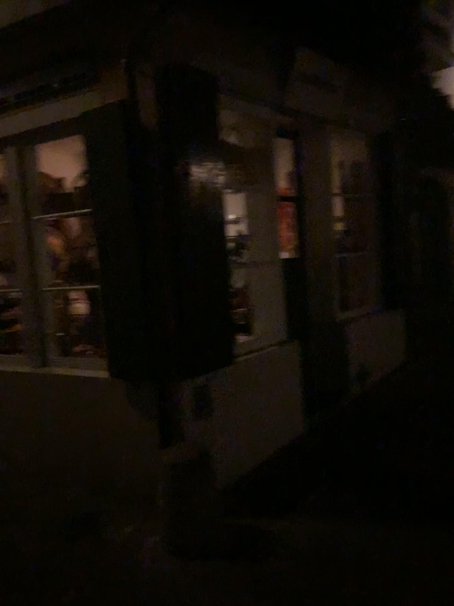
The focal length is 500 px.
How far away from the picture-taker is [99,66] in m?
2.88

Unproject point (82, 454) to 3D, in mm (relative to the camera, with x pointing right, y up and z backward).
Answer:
(-893, -985, -3146)

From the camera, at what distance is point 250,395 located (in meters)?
3.63

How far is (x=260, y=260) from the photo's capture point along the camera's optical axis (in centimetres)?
409

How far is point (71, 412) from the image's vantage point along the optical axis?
3.29 m

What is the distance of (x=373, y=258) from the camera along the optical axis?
4859mm

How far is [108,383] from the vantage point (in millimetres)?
3166

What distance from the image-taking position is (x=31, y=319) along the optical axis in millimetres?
3527

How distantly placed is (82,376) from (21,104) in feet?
5.68

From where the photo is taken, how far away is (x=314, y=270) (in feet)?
14.8

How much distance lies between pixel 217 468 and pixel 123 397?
0.73 metres

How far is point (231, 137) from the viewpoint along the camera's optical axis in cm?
386

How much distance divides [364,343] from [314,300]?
1.98 ft

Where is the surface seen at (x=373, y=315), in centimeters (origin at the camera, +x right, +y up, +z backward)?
(139, -17, -475)

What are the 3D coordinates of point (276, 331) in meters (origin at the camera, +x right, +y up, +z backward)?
(0.42, -0.29, -4.14)
